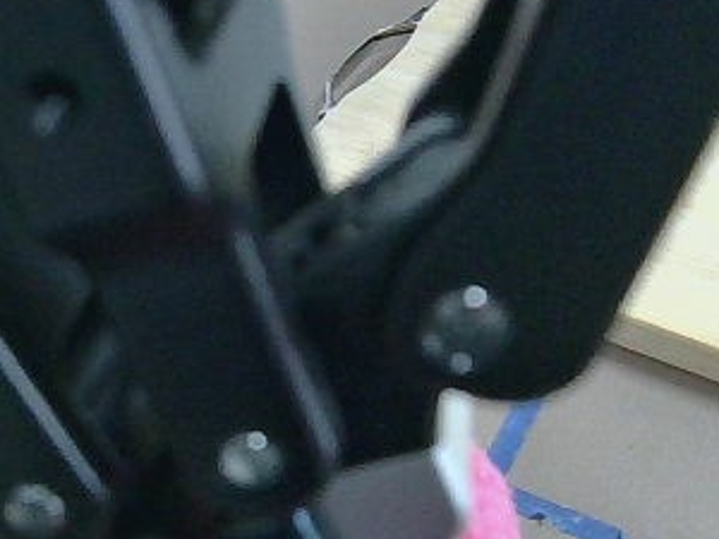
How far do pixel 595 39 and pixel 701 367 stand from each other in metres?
0.376

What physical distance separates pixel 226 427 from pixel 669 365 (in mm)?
371

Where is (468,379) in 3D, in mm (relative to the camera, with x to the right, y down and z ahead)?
(8, 8, 85)

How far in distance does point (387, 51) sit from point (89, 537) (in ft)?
1.704

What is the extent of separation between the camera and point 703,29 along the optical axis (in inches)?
2.79

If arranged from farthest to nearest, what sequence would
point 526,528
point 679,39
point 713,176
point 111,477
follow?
1. point 713,176
2. point 526,528
3. point 111,477
4. point 679,39

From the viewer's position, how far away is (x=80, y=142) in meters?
0.073

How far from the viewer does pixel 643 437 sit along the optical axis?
0.409 metres

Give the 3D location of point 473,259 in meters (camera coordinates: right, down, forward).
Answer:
(0.008, -0.001, 0.081)

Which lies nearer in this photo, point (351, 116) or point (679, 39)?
point (679, 39)

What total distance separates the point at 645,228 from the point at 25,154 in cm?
4.2

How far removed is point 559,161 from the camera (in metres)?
0.076

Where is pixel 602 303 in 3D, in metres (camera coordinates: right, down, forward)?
(0.017, 0.002, 0.081)

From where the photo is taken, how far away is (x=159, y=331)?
8.1 cm

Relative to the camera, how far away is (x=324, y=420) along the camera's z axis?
0.286 ft

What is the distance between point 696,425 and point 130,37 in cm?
37.5

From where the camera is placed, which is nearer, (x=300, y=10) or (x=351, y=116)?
(x=351, y=116)

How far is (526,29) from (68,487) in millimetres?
53

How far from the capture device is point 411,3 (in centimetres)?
63.2

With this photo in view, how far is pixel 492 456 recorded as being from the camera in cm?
40.2

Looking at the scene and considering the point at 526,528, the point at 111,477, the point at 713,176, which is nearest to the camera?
the point at 111,477

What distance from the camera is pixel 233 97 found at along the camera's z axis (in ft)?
0.283
